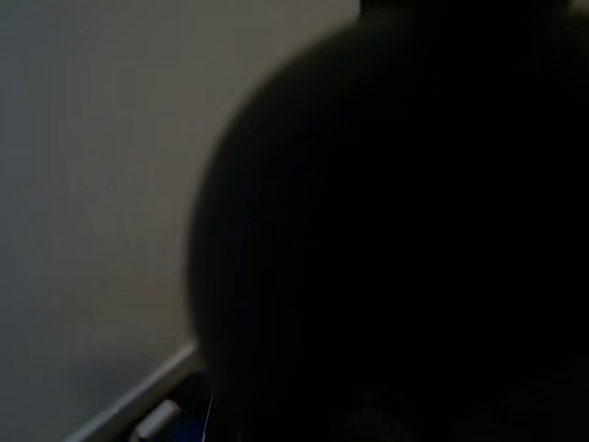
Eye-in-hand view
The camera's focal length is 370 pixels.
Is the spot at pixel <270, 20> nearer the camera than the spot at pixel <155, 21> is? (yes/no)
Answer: no
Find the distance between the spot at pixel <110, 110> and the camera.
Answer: around 35cm
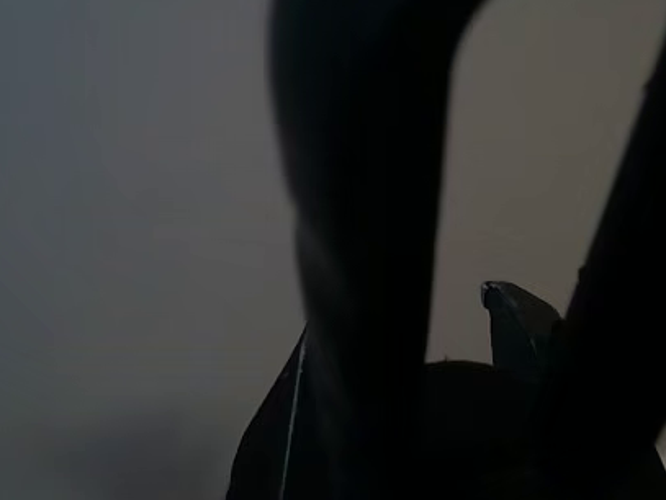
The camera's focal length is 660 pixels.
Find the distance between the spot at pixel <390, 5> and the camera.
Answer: around 11cm
